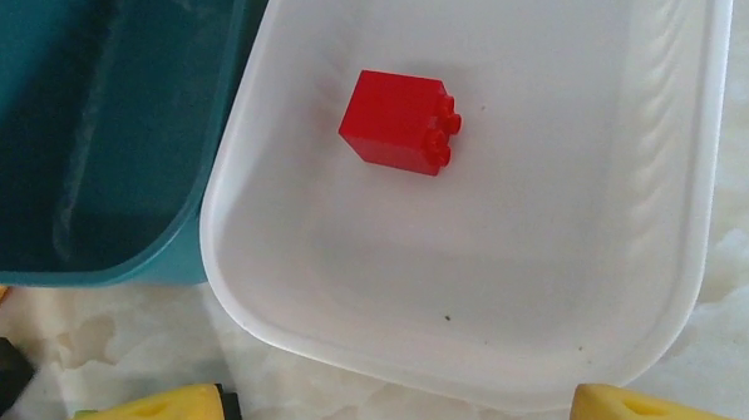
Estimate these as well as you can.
Judging by the image, which way, down or up, should the white container seen at column 521, row 275 go to reach the teal container seen at column 127, row 18? Answer: up
From the camera's view, to reach the white container seen at column 521, row 275, which way must the teal container seen at column 127, row 18 travel horizontally? Answer: right
Does sliding the white container seen at column 521, row 275 across to the teal container seen at column 127, row 18 bring it closer to the camera or take it farther from the camera? Answer: farther
